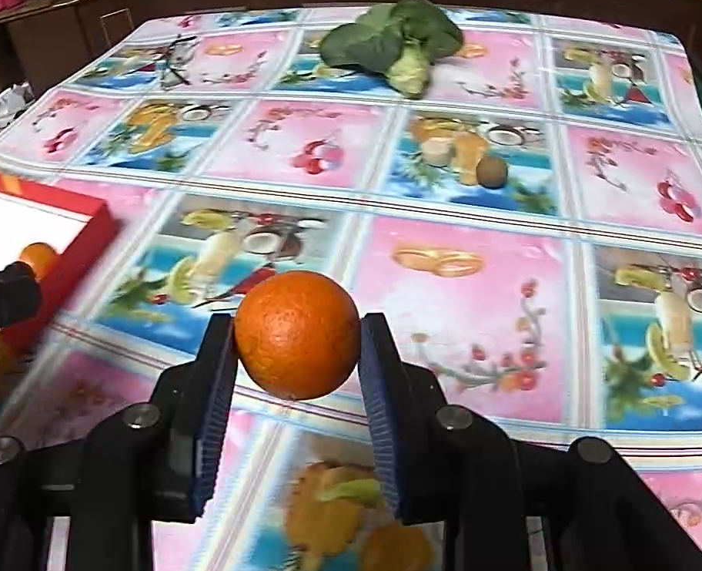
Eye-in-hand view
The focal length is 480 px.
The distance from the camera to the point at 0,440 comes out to 2.5 inches.
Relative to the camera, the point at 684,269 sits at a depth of 9.6 inches.
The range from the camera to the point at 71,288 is 10.2 inches.
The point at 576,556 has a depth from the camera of 2.3 inches.
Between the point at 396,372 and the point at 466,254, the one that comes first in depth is the point at 396,372.
